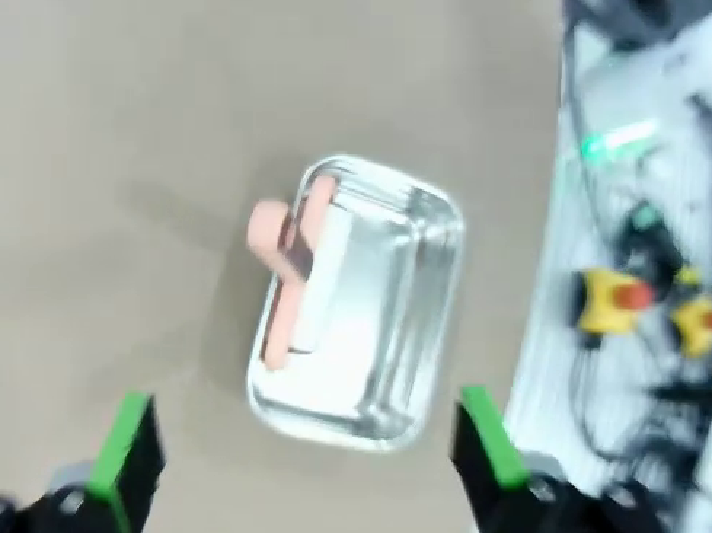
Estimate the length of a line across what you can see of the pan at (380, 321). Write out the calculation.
Physical size ≈ 19.1 cm
Edge pixels: (323, 442), (396, 171)
Size in pixels = sqrt((396 - 323)^2 + (442 - 171)^2) = 281 px
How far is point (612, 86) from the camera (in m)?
0.621
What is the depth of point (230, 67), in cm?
39.9
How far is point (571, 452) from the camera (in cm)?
61.9
